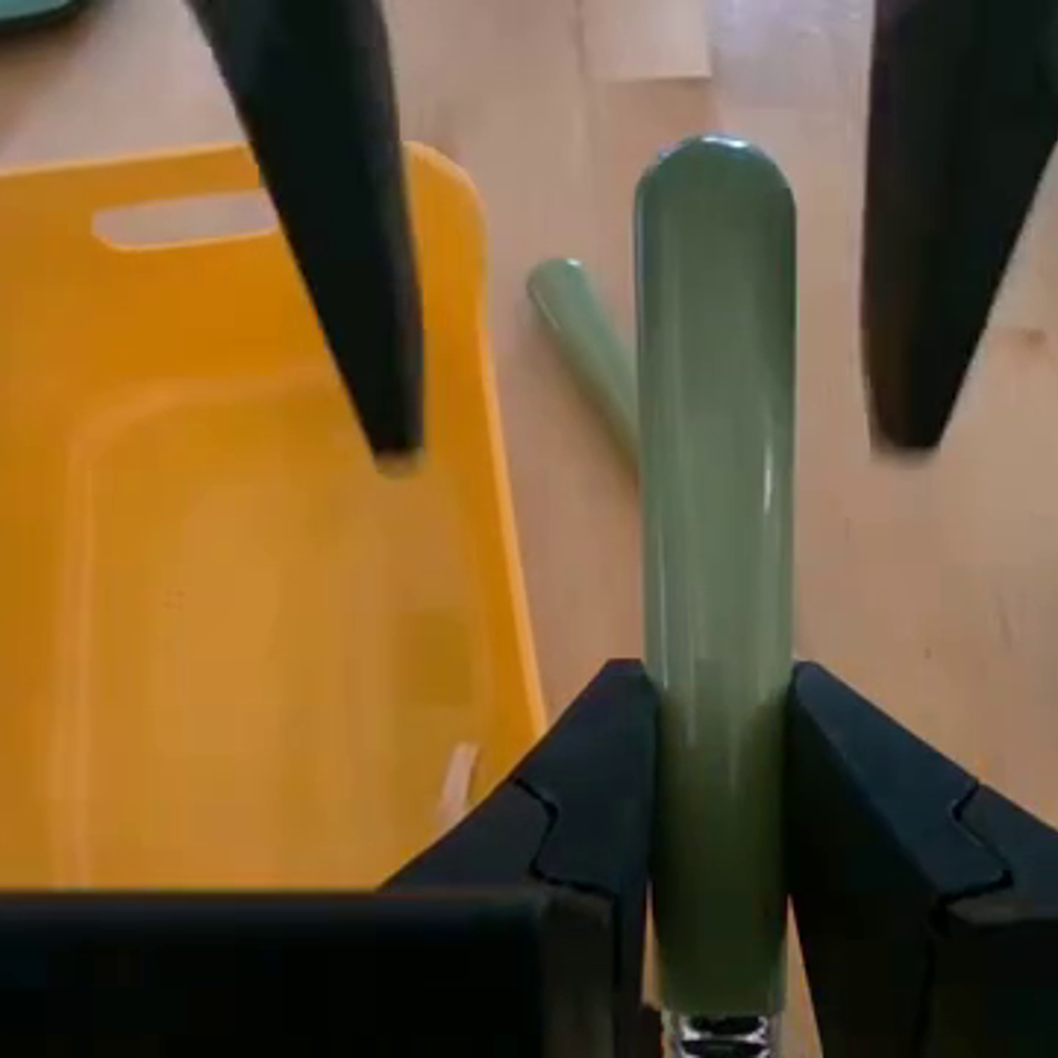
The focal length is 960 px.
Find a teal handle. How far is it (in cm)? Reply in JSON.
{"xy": [712, 192], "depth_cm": 8.8}
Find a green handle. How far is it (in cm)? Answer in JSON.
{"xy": [562, 295], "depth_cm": 29.9}
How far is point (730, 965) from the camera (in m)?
0.09
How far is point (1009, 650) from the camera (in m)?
0.27
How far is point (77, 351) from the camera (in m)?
0.26
